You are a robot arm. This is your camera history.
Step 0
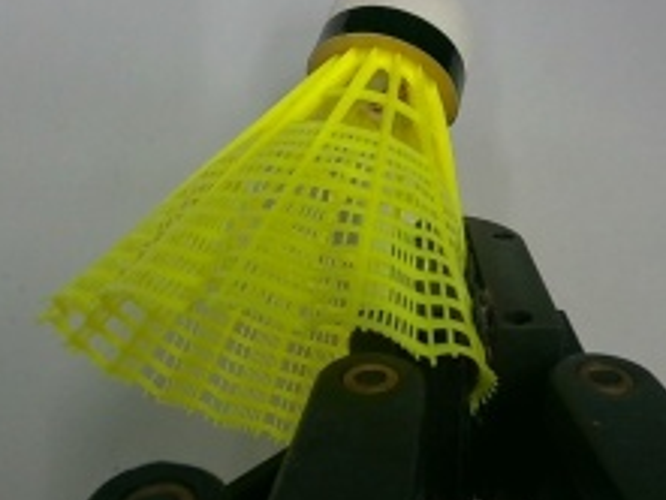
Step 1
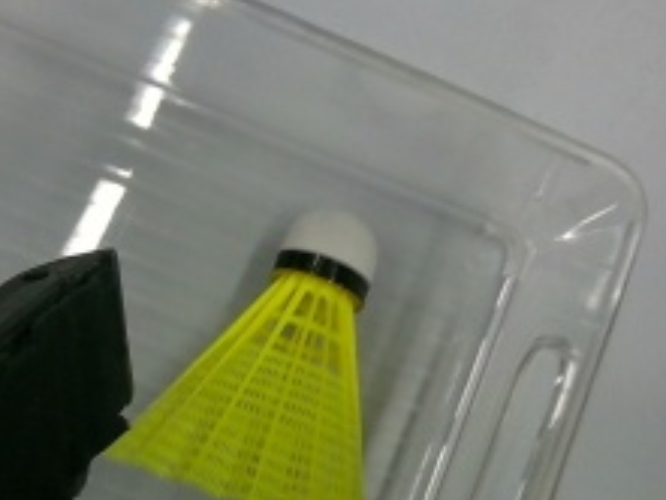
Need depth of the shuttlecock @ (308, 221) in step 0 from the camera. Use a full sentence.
The picture puts the shuttlecock @ (308, 221) in step 0 at a depth of 8.7cm.
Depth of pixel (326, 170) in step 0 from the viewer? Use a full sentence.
The camera depth at pixel (326, 170) in step 0 is 8.8cm.
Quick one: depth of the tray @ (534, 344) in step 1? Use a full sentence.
The depth of the tray @ (534, 344) in step 1 is 20.0cm.
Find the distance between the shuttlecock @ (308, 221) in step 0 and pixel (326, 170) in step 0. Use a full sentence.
The vector from the shuttlecock @ (308, 221) in step 0 to pixel (326, 170) in step 0 has a length of 0.7cm.
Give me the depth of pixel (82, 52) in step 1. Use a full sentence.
Pixel (82, 52) in step 1 lies at roughly 20.3cm from the camera.
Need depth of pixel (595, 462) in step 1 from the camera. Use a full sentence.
Seen from the camera, pixel (595, 462) in step 1 lies at a depth of 19.7cm.
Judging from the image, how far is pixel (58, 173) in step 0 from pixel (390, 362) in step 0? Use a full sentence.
Taking depth into account, pixel (58, 173) in step 0 and pixel (390, 362) in step 0 are 9.8cm apart.
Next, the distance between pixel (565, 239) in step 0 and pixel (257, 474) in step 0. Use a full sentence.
The Euclidean distance from pixel (565, 239) in step 0 to pixel (257, 474) in step 0 measures 10.0cm.
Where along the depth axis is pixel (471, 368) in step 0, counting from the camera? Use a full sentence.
From where the picture was taken, pixel (471, 368) in step 0 is about 8.0cm away.
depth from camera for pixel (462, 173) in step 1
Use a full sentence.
The camera depth at pixel (462, 173) in step 1 is 20.4cm.
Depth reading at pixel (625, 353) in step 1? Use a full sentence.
Pixel (625, 353) in step 1 sits 20.0cm from the camera.
